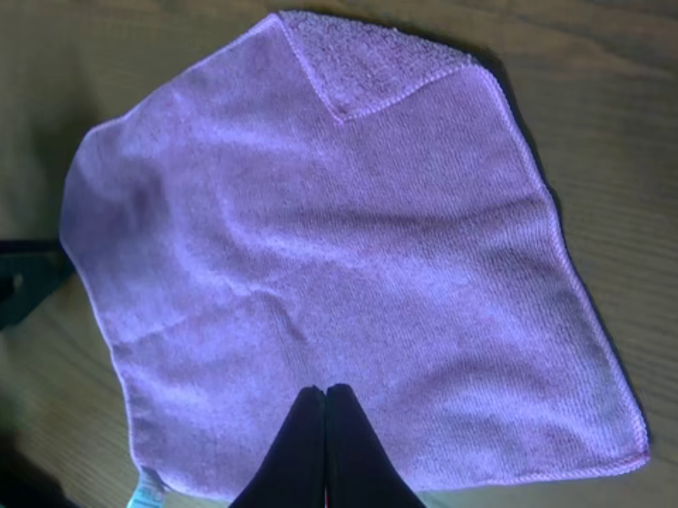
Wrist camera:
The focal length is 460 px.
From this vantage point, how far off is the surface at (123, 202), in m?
0.311

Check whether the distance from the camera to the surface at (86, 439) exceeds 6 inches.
yes

